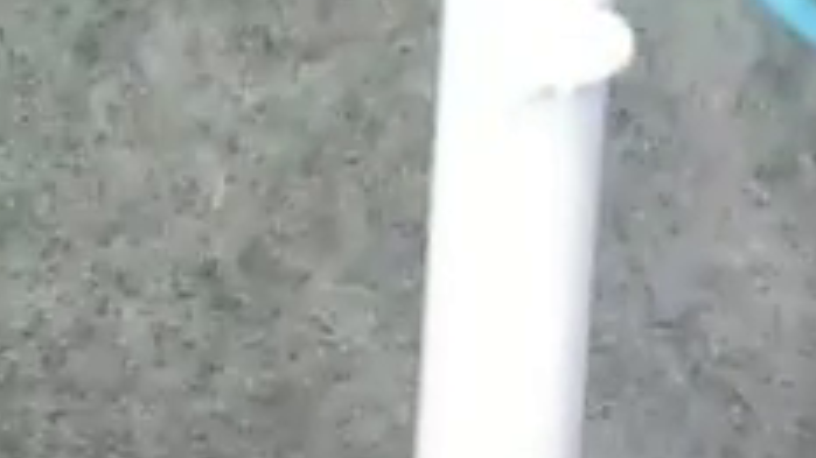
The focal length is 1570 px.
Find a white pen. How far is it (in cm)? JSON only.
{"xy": [523, 54], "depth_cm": 11.2}
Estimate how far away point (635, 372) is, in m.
0.229
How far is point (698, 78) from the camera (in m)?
0.220
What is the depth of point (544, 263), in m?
0.116
